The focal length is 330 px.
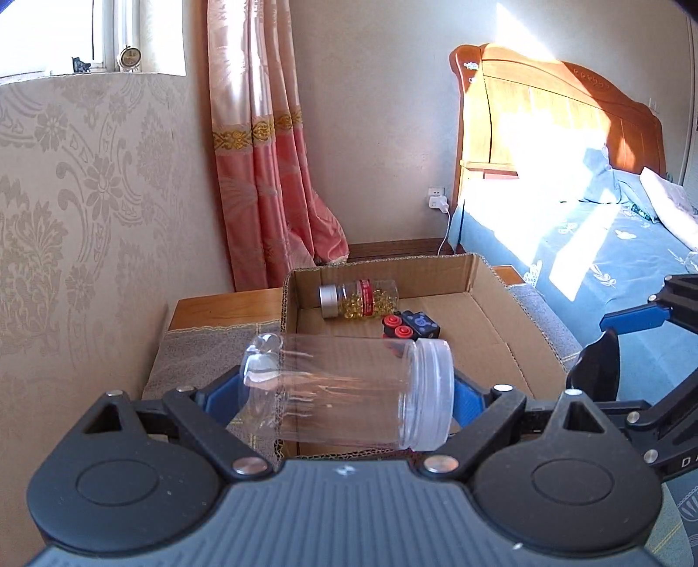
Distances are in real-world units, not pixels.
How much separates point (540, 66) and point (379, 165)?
98.1cm

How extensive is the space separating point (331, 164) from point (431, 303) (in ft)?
3.544

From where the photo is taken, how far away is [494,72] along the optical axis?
3.476 feet

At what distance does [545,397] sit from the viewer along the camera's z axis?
26.3 cm

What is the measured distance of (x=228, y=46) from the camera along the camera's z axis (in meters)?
0.555

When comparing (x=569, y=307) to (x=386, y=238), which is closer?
(x=569, y=307)

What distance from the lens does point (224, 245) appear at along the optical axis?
877mm

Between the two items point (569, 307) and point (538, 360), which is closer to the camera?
point (538, 360)

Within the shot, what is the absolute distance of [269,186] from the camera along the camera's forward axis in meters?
0.802

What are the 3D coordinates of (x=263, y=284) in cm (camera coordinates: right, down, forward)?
(-24.4, -2.5, 95.9)

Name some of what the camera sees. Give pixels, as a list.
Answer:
- clear plastic jar (349, 393)

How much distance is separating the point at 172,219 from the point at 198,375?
1.007 ft

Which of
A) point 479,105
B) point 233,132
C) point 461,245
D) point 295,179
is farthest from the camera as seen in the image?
point 461,245

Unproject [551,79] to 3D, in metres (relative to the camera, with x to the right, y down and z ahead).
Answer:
(0.999, -1.033, 1.072)

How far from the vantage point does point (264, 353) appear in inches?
5.02

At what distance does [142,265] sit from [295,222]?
73.1 centimetres

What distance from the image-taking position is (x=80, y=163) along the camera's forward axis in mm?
231

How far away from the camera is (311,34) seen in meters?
0.986
